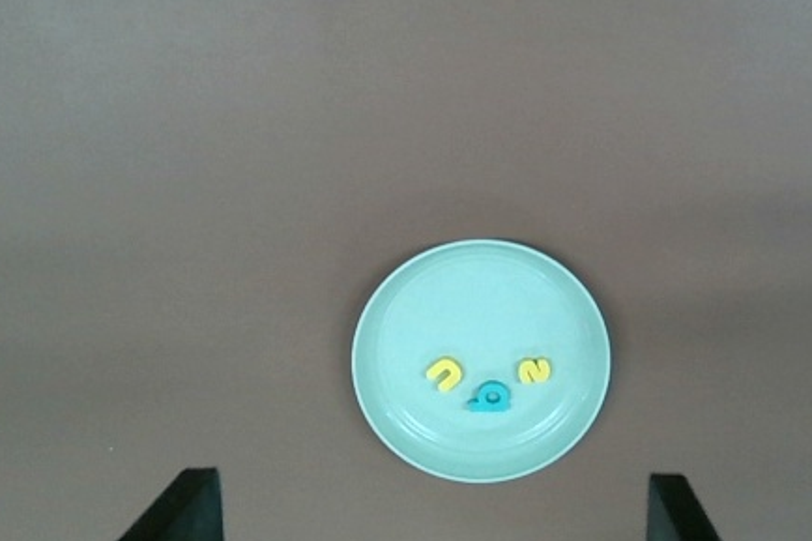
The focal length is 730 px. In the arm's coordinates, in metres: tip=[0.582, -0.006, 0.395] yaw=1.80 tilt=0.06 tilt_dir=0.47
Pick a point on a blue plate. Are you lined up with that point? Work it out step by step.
Blue plate: at (491, 307)
Spot straight below the gripper: (462, 212)
Gap right in the picture: about 0.021 m
Gap up in the picture: about -0.076 m
Picture right, in the arm's axes = (cos(yaw), sin(yaw)) = (cos(1.80), sin(1.80)) = (-0.227, 0.974)
Picture up, in the arm's axes = (-sin(yaw), cos(yaw)) = (-0.974, -0.227)
Move = gap right * picture right + gap up * picture up = 0.021 * (-0.227, 0.974) + (-0.076) * (-0.974, -0.227) = (0.069, 0.038) m
New position = tip + move = (0.582, -0.006) + (0.069, 0.038) = (0.651, 0.032) m
Distance to move = sqrt(0.069^2 + 0.038^2) = 0.079 m
Lined up (within 0.02 m)? 0.079 >= 0.02, so no
